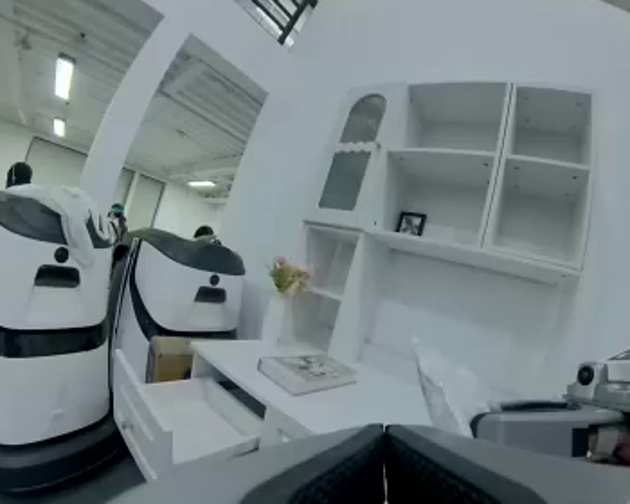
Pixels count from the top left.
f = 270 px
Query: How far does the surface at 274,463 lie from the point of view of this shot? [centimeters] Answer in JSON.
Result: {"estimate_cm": 6.8}
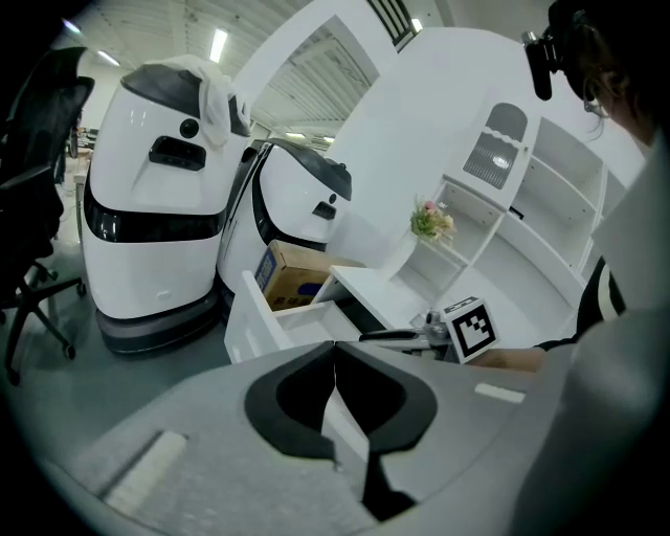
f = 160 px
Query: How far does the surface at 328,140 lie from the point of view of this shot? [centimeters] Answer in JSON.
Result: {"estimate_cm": 394.1}
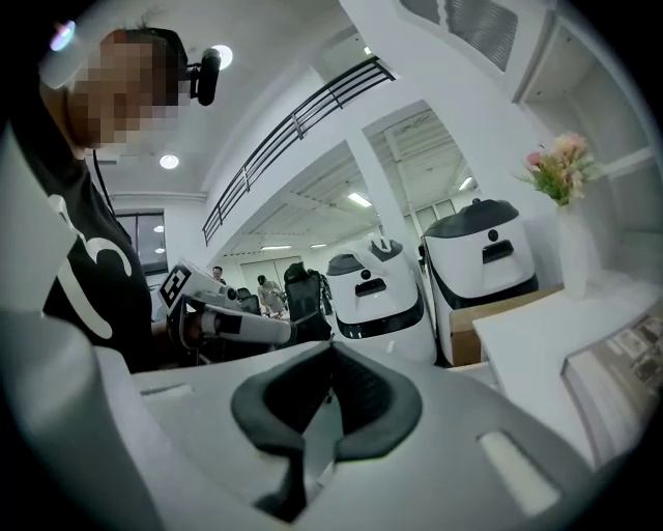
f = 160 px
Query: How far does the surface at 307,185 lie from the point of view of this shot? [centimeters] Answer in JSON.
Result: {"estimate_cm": 269.5}
